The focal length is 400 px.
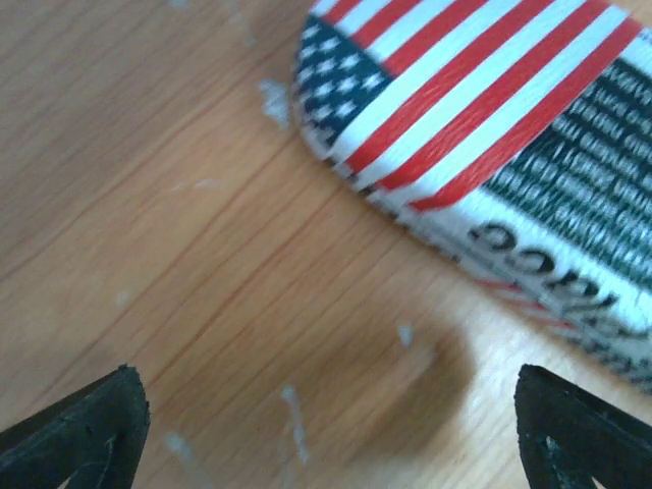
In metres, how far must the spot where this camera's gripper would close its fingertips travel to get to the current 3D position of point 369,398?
0.018

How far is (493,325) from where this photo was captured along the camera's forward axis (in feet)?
0.359

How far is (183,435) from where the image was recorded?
0.341ft

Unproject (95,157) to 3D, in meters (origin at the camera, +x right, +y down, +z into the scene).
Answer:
(-0.059, -0.023, 0.102)

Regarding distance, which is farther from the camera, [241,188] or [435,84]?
[241,188]

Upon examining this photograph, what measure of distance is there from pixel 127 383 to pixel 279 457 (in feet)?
0.147

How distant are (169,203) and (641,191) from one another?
102mm

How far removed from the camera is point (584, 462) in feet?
0.226

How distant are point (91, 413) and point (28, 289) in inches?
1.82

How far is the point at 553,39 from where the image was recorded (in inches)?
2.87

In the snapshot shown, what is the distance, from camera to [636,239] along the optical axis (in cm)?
7.0

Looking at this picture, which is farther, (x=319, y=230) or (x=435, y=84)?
(x=319, y=230)

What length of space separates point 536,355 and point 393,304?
4.3 centimetres

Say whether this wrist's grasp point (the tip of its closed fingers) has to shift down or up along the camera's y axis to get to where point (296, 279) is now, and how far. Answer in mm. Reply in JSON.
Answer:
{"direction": "up", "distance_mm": 26}

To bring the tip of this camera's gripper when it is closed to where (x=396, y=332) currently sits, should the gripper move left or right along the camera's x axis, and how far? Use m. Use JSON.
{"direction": "right", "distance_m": 0.019}

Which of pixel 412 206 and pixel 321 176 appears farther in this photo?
pixel 321 176

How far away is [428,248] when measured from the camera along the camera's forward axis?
0.355ft

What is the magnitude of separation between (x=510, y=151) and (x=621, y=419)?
48 mm

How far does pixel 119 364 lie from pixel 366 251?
0.071 metres

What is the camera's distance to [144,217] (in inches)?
4.05

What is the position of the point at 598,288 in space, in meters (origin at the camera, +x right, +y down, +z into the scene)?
(0.051, 0.008, 0.073)

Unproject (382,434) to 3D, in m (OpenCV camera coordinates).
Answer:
(0.016, 0.051, 0.107)

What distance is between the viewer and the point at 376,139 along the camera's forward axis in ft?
0.237

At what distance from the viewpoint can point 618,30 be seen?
7.6cm

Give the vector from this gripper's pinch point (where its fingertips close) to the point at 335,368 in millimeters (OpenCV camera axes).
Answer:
(2, -2, 11)
